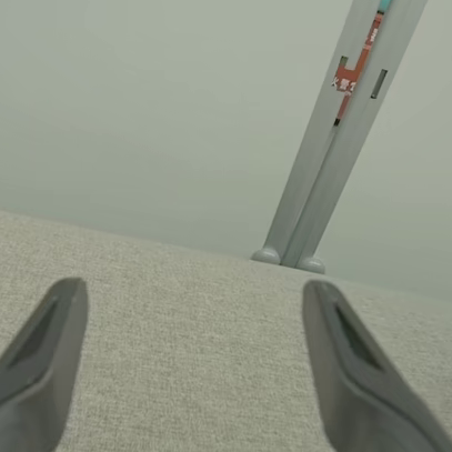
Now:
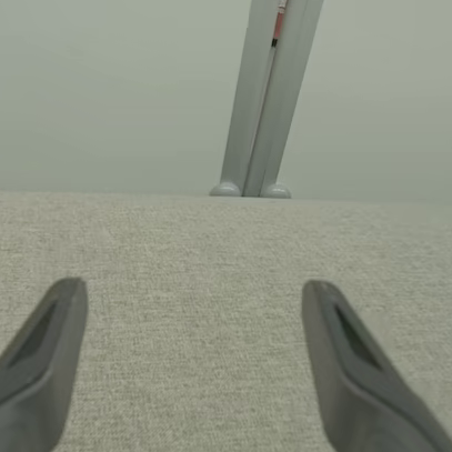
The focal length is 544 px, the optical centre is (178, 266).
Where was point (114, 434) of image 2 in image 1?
[172, 430]
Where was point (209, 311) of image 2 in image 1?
[249, 354]
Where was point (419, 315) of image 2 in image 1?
[416, 389]
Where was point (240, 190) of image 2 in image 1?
[280, 258]
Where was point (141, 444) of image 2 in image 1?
[191, 440]
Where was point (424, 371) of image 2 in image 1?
hidden
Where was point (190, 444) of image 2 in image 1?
[226, 447]
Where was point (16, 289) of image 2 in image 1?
[104, 311]
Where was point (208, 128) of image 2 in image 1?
[260, 198]
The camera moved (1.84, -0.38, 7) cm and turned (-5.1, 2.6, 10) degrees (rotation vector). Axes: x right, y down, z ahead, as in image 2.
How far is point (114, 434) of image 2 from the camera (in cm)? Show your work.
Same point in image 1: (172, 430)
Lens distortion: small
Without the rotation = (172, 430) rotated by (5.1, -2.6, -10) degrees = (172, 379)
Disparity in x = 172 − 114 = 58 px
Pixels from centre = 172 − 178 = -6 px
Depth = (focal length × move right − pixels from centre × move ahead) ÷ disparity = (544 × 1.84 − (-6) × 7) ÷ 58 = (1000.96 − (-42)) ÷ 58 = 1042.96 ÷ 58 = 18.0 cm
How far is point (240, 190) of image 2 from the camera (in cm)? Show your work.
Same point in image 1: (280, 258)
Lens distortion: small
Without the rotation = (280, 258) rotated by (5.1, -2.6, -10) degrees = (248, 194)
Disparity in x = 248 − 240 = 8 px, too small to triangulate
Estimated depth ≈ 69.2 cm
